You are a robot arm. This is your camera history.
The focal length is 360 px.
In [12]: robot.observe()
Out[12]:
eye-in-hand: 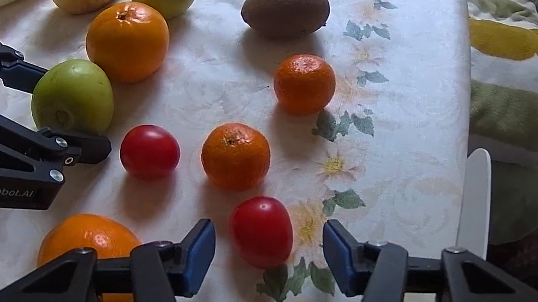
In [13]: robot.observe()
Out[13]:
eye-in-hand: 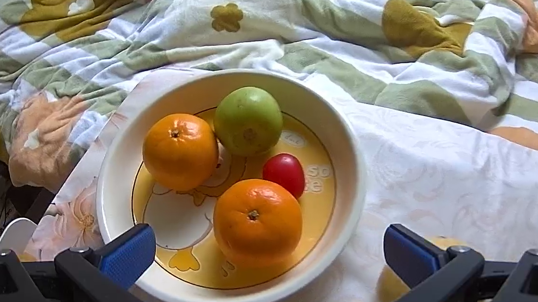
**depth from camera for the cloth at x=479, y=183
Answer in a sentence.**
The distance between the lens and the cloth at x=479, y=183 is 250 mm.

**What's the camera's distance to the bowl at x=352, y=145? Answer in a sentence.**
From the viewpoint of this photo, the bowl at x=352, y=145 is 246 mm away.

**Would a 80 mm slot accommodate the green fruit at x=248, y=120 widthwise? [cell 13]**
yes

